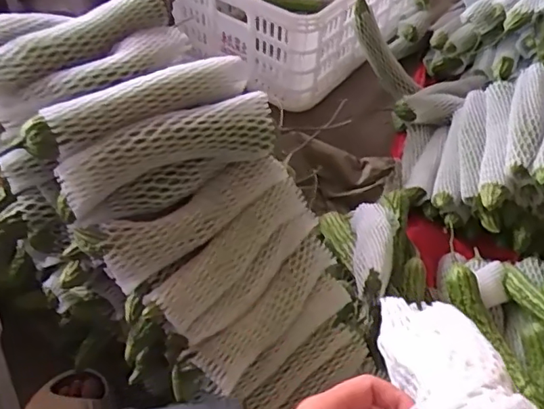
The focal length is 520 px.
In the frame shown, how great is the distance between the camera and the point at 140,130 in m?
0.526

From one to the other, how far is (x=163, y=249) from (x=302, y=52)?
662mm

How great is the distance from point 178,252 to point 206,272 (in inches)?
1.43

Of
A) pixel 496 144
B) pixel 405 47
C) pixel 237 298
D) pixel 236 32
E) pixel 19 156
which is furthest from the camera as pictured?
pixel 405 47

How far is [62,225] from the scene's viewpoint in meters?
0.599

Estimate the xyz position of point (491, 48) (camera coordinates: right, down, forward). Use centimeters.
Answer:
(47.9, -34.1, 114.6)

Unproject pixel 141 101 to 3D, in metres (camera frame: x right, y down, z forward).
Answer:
(-0.134, -0.106, 0.541)

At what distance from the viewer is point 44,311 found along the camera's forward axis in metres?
0.739

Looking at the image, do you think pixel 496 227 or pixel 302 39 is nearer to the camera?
pixel 496 227

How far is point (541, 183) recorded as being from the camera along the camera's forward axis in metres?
0.812

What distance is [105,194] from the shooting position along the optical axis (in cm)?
52.9

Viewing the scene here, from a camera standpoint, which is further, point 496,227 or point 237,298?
point 496,227

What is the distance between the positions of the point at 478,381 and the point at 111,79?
450 mm

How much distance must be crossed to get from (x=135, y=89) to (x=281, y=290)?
0.277 metres

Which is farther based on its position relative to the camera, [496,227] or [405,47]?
[405,47]

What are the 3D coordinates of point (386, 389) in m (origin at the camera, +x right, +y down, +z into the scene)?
(0.075, 0.122, 0.347)

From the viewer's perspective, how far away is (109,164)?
51.7cm

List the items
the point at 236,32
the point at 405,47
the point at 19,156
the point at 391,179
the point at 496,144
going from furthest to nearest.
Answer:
1. the point at 405,47
2. the point at 236,32
3. the point at 391,179
4. the point at 496,144
5. the point at 19,156

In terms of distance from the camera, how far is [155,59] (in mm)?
595

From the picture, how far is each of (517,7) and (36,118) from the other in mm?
961

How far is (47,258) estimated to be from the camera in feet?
2.007

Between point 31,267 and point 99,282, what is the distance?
0.197 m

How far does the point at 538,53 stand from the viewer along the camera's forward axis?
107.0cm
